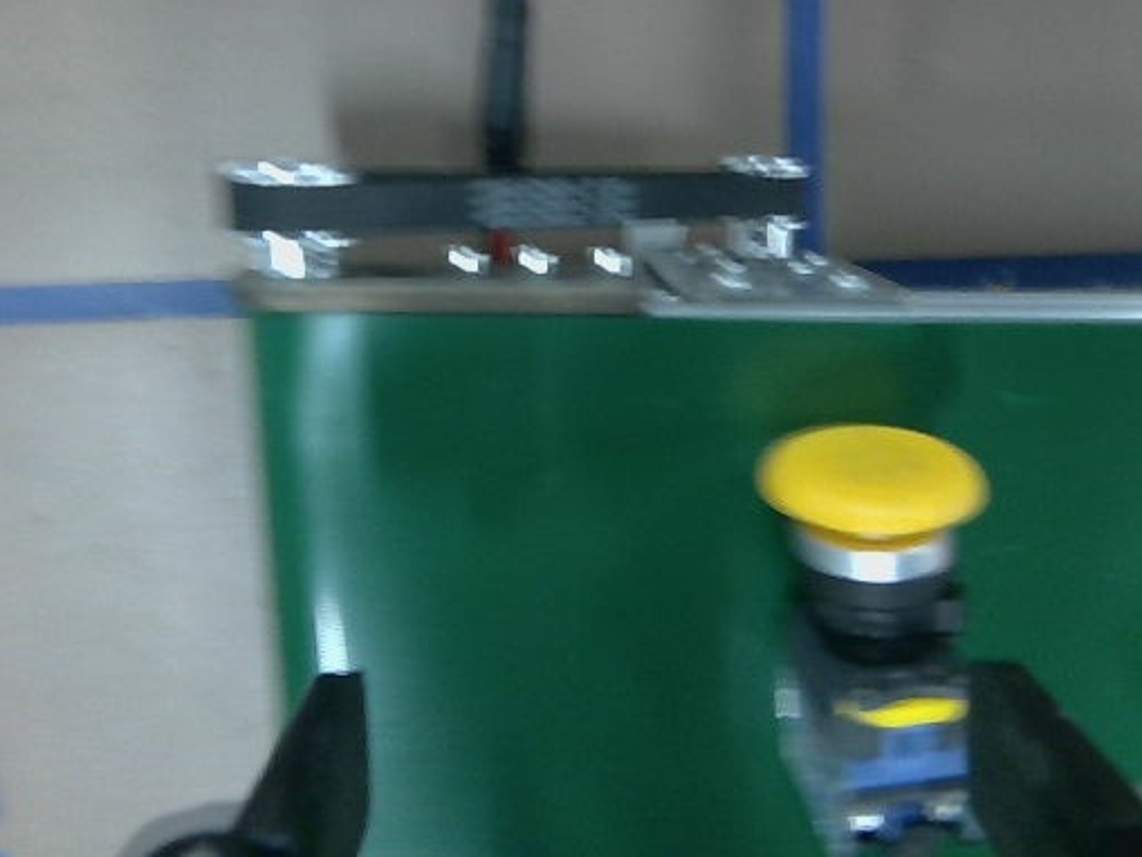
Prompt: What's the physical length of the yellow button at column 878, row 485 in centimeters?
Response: Roughly 4.6 centimetres.

